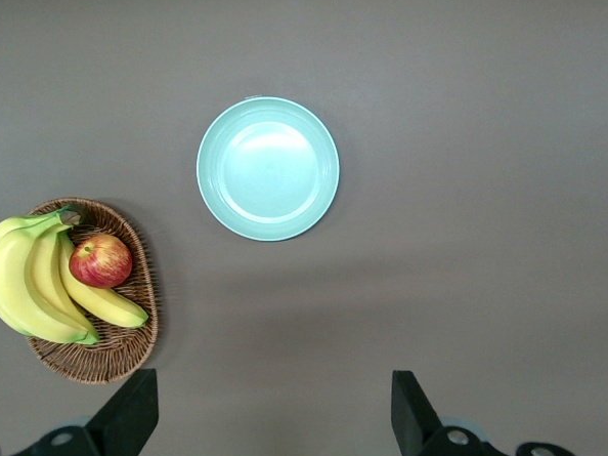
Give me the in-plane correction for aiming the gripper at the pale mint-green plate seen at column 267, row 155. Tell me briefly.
Move 38 mm left and 131 mm up.
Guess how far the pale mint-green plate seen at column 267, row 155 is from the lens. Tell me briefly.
Roughly 566 mm from the viewpoint.
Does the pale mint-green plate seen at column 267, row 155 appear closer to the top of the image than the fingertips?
Yes.
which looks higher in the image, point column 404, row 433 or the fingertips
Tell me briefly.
In the image, the fingertips appear higher than point column 404, row 433.
